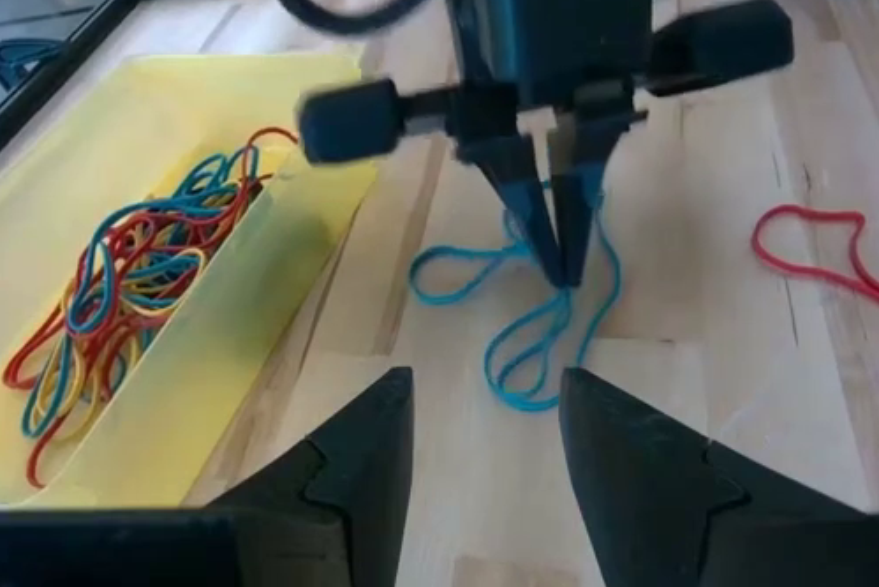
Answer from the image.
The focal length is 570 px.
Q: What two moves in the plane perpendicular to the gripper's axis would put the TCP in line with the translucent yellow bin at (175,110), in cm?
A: 19.1 centimetres left, 4.0 centimetres up.
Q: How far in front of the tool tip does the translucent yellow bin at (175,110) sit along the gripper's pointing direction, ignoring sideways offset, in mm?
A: ~313 millimetres.
